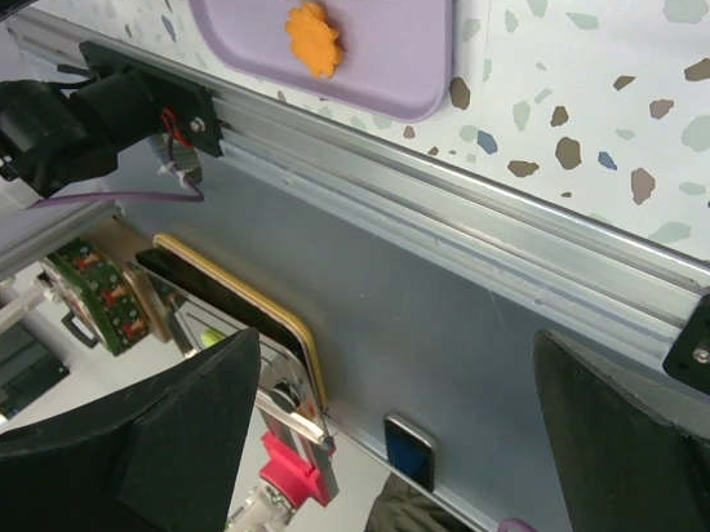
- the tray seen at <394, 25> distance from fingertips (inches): 8
